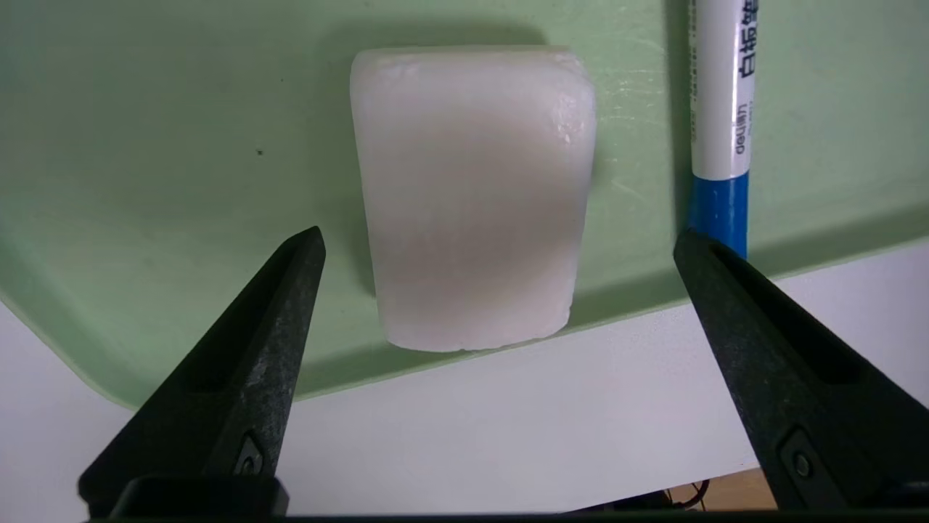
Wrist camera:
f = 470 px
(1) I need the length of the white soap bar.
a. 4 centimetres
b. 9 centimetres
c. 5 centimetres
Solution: b
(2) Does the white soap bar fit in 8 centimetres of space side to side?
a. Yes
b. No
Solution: a
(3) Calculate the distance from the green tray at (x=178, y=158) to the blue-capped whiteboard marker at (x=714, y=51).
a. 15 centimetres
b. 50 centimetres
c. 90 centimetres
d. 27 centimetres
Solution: a
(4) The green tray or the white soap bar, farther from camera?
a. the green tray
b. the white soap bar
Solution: a
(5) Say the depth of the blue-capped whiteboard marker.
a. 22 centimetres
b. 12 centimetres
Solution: b
